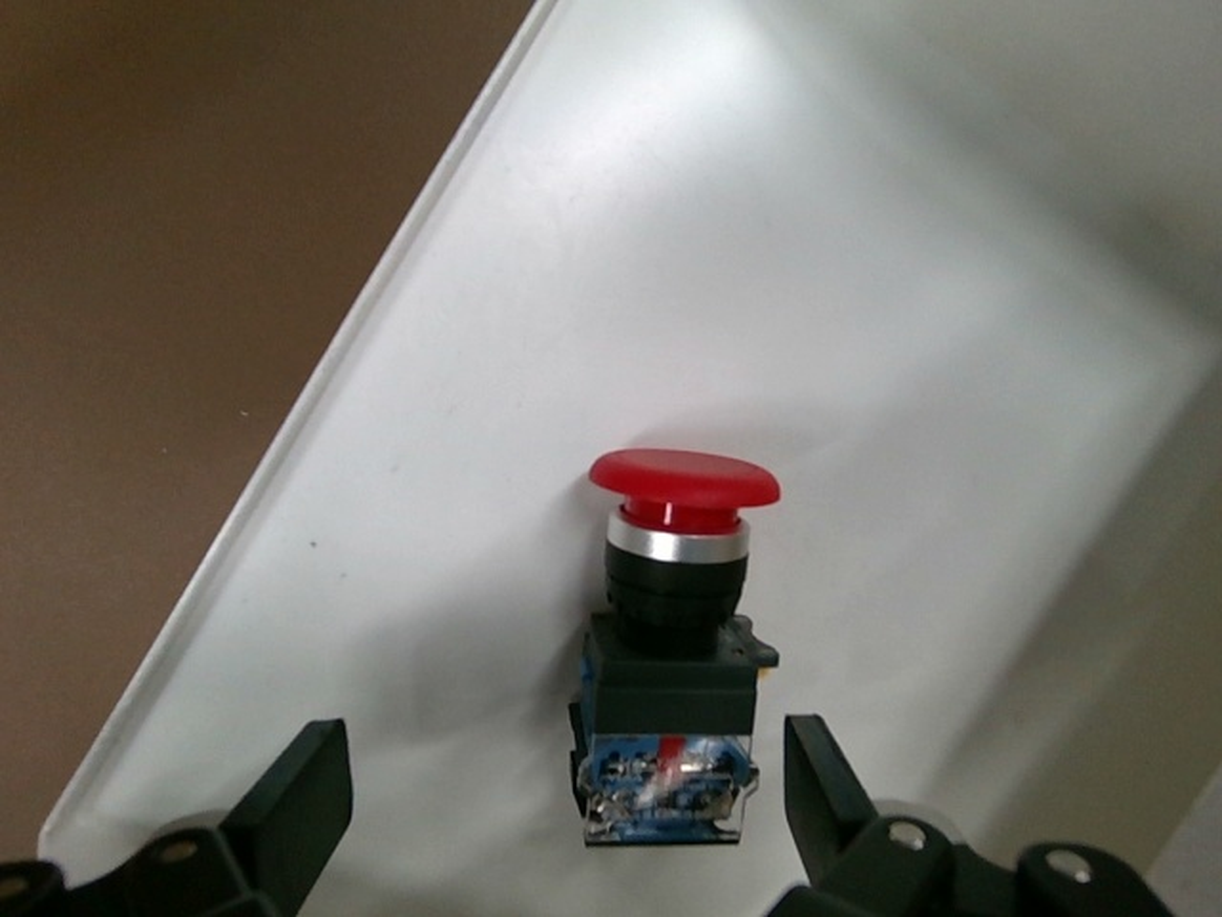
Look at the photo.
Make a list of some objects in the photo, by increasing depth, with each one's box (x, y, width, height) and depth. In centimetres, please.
red push button switch: [590, 449, 191, 86]; 14.4 cm
white plastic tray: [42, 0, 1180, 917]; 16.5 cm

